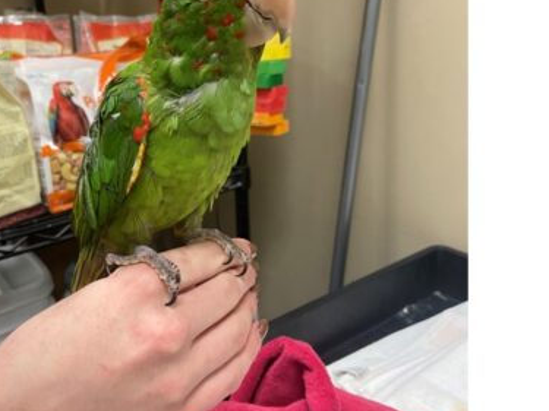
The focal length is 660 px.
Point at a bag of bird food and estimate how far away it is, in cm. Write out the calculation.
Location: (59, 119)
Endpoints: (59, 57), (60, 211)
Size in pixels = √((60 - 59)² + (211 - 57)²) = 154 px
True size ≈ 18.5 cm
Distance from the camera = focal length · true size / size in pixels = 660 · 18.5 / 154 = 79.3 cm
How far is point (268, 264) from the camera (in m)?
1.141
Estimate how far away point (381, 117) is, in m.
0.921
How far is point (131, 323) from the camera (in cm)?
45.7
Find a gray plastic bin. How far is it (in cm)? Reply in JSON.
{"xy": [8, 299], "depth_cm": 98.1}
